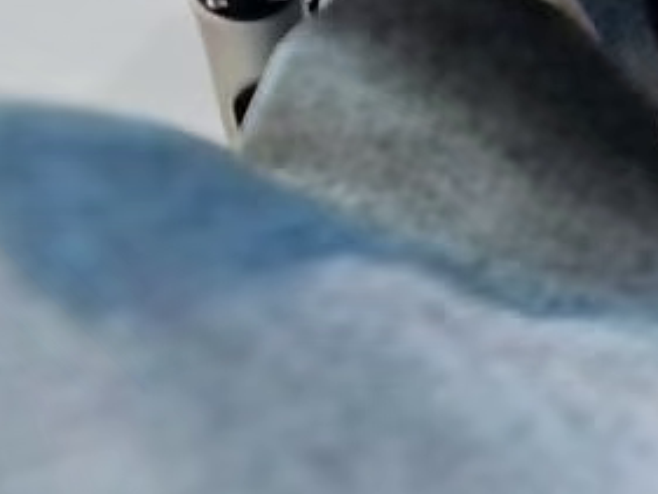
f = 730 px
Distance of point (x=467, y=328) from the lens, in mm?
67 millimetres
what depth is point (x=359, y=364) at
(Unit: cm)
6 centimetres
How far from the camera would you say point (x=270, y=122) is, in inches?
4 inches
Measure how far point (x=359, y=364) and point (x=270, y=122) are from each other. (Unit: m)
0.04 metres
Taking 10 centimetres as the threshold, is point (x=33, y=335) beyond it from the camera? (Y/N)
N
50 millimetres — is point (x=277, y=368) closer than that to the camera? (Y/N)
N
